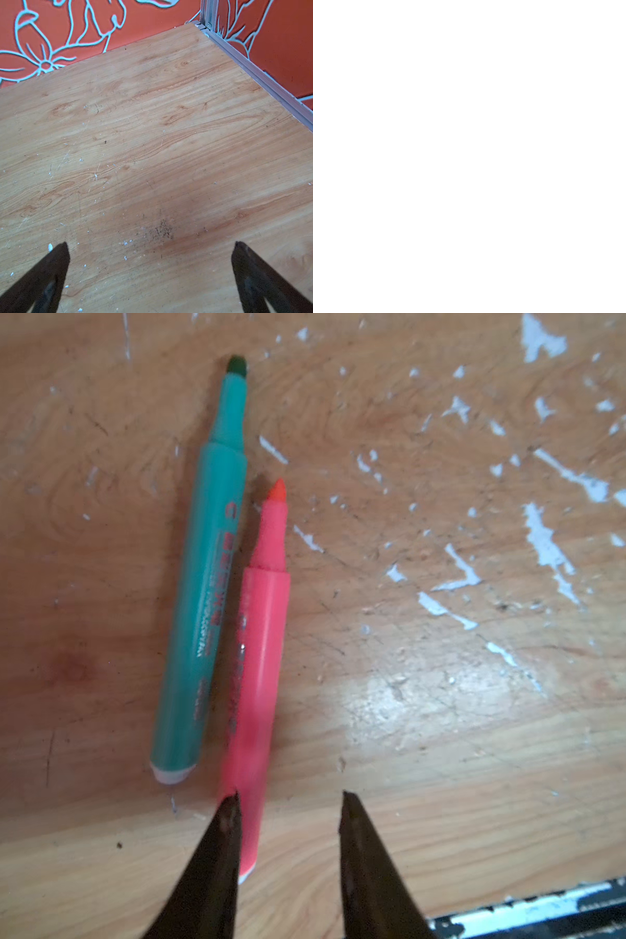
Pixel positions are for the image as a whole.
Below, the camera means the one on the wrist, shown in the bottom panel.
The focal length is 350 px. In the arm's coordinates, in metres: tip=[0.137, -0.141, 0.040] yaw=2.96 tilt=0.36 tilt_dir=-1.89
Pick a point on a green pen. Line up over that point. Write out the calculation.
Green pen: pixel (197, 595)
Where the gripper would land: (276, 755)
Gap right in the picture ~ -0.024 m
Gap up in the picture ~ 0.055 m
Picture right, in the arm's axes = (cos(yaw), sin(yaw)) = (cos(2.96), sin(2.96)) = (-0.984, 0.181)
Picture up, in the arm's axes = (-sin(yaw), cos(yaw)) = (-0.181, -0.984)
Move = gap right * picture right + gap up * picture up = -0.024 * (-0.984, 0.181) + 0.055 * (-0.181, -0.984) = (0.014, -0.058) m
New position = tip + move = (0.137, -0.141) + (0.014, -0.058) = (0.151, -0.199) m
Length of the move = sqrt(0.014**2 + (-0.058)**2) = 0.060 m
Lined up before the move (within 0.02 m)? 0.060 >= 0.02, so no
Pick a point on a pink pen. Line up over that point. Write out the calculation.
Pink pen: pixel (257, 666)
Where the gripper would land: (276, 755)
Gap right in the picture ~ -0.006 m
Gap up in the picture ~ 0.034 m
Picture right, in the arm's axes = (cos(yaw), sin(yaw)) = (cos(2.96), sin(2.96)) = (-0.984, 0.181)
Picture up, in the arm's axes = (-sin(yaw), cos(yaw)) = (-0.181, -0.984)
Move = gap right * picture right + gap up * picture up = -0.006 * (-0.984, 0.181) + 0.034 * (-0.181, -0.984) = (0.000, -0.035) m
New position = tip + move = (0.137, -0.141) + (0.000, -0.035) = (0.137, -0.176) m
Length of the move = sqrt(0.000**2 + (-0.035)**2) = 0.035 m
Lined up before the move (within 0.02 m)? 0.035 >= 0.02, so no
